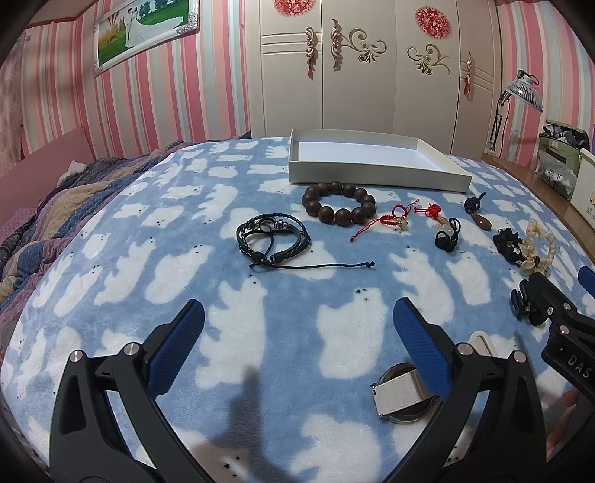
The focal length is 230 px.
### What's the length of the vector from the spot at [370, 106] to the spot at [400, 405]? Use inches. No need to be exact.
My estimate is 50 inches.

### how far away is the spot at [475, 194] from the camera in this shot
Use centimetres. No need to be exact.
It's 33 centimetres away.

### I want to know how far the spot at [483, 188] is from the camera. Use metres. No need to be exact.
Its depth is about 0.35 metres.

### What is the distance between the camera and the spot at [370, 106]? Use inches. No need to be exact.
Estimated at 41 inches.

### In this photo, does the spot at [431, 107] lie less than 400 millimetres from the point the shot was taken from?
nope

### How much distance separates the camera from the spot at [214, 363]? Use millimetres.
Depth: 132 millimetres.

